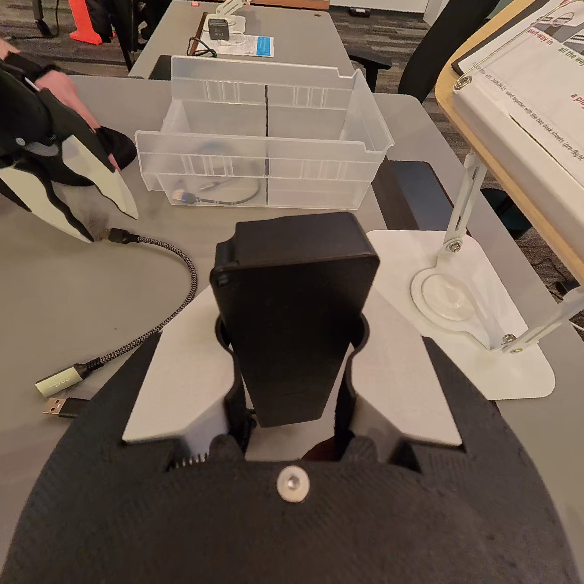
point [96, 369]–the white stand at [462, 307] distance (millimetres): 380
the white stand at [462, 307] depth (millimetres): 301
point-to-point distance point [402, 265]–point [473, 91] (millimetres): 178
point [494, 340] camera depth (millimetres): 283
